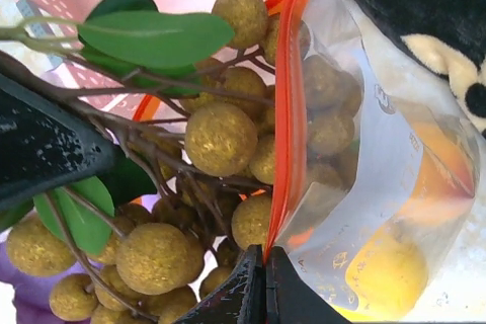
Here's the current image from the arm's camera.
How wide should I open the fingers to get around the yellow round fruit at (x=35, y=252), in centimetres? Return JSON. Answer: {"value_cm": 2.4}
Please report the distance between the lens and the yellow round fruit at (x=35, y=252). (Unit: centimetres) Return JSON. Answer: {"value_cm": 15.1}
